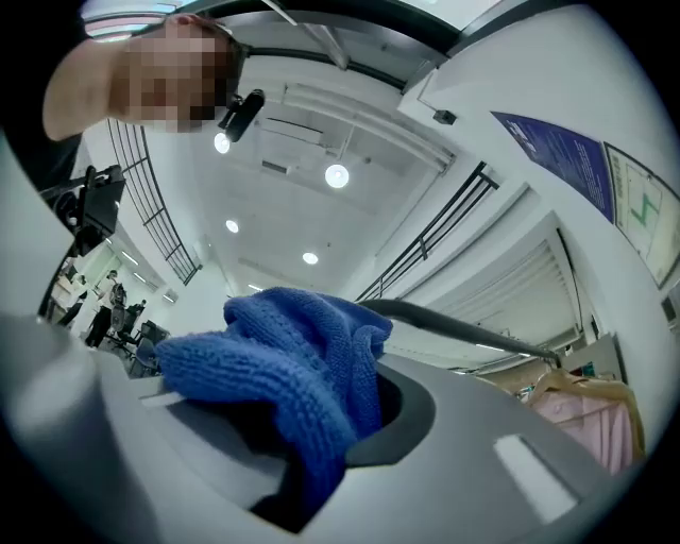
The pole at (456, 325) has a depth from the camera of 16 centimetres.
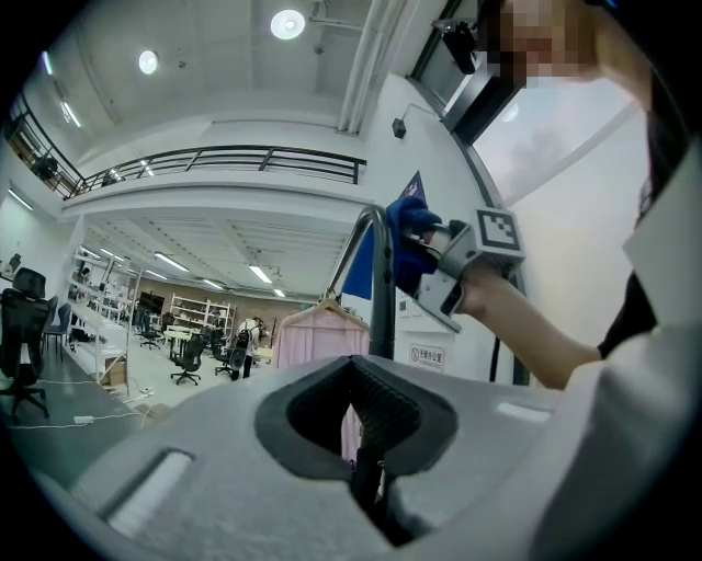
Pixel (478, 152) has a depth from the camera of 74 centimetres.
